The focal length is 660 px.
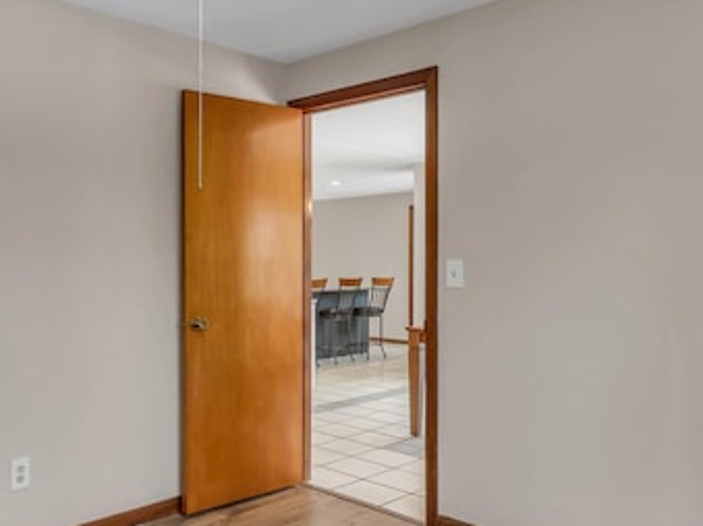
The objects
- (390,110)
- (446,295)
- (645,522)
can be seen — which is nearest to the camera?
(645,522)

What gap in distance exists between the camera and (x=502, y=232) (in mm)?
2810

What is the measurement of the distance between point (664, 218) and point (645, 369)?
52 centimetres

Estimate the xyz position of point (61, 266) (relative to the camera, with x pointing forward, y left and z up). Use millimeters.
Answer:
(2554, 1186, -11)

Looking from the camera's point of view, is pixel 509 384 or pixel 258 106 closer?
pixel 509 384

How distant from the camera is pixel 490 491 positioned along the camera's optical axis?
282 centimetres

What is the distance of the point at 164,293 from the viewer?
9.71 ft

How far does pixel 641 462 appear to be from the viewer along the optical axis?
2472 mm

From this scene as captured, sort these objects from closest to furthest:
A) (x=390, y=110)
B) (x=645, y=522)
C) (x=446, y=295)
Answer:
(x=645, y=522), (x=446, y=295), (x=390, y=110)

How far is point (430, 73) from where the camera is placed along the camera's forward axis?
3.02 m

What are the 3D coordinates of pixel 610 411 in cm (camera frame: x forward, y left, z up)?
(254, -91, -54)

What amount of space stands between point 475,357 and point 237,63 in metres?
1.84

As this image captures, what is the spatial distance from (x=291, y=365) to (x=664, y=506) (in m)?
1.77

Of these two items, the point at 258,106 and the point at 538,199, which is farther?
the point at 258,106

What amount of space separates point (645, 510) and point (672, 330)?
2.09ft

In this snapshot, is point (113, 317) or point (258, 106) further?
point (258, 106)

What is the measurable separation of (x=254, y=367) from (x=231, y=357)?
0.16m

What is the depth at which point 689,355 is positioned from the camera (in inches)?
94.3

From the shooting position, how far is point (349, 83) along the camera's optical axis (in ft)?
10.9

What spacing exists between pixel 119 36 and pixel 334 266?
8.03 meters

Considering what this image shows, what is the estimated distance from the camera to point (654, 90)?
2.48 meters

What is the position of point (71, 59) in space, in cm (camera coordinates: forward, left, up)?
(261, 116, 84)

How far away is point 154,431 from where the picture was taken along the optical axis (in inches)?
114
